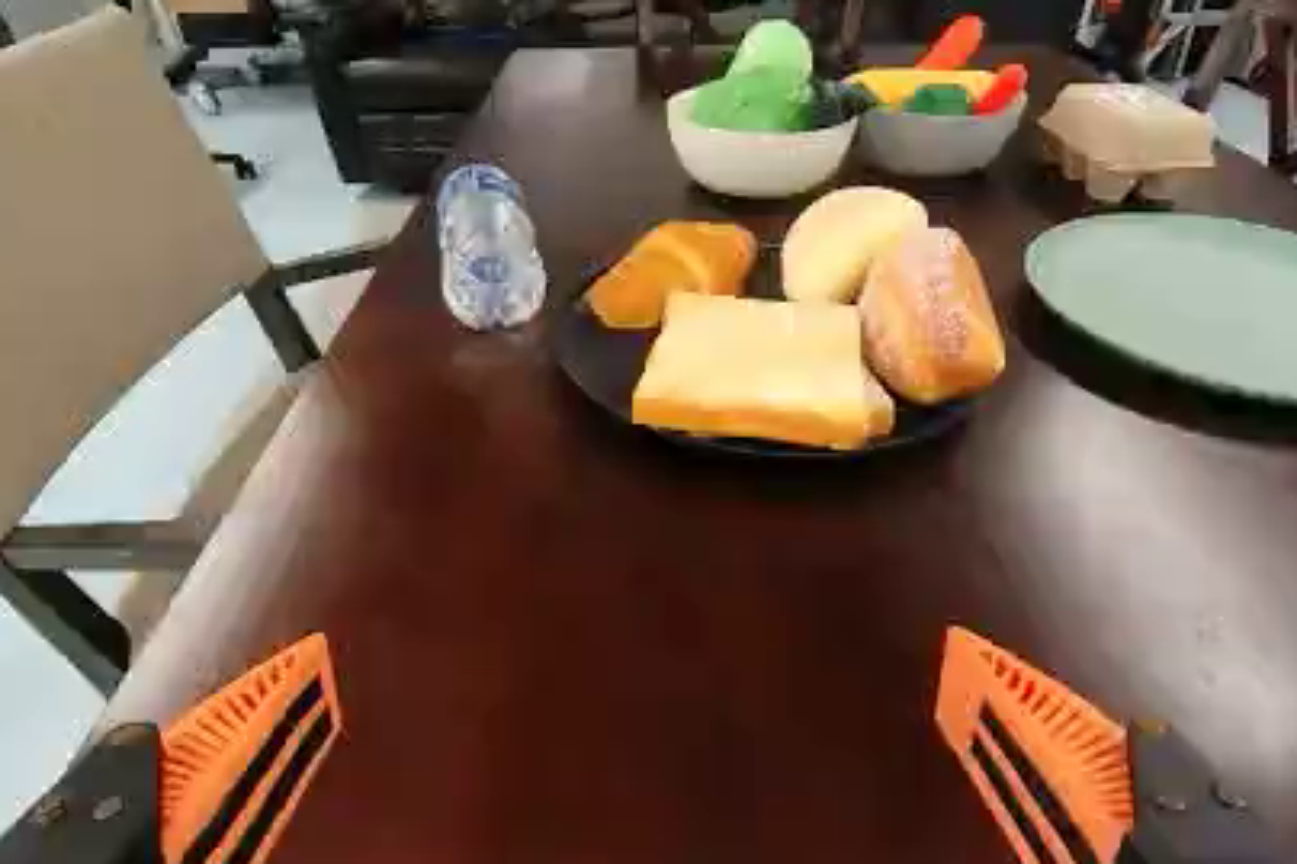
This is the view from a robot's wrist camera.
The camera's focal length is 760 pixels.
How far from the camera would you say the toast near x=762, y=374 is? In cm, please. 37.7 centimetres.
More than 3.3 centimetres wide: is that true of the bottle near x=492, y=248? Yes.
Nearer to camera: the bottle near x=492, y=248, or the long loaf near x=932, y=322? The long loaf.
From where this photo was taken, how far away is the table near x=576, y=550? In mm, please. 336 millimetres.
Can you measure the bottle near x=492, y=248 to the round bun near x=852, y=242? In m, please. 0.223 metres.
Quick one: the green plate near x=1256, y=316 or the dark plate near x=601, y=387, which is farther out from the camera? The green plate.
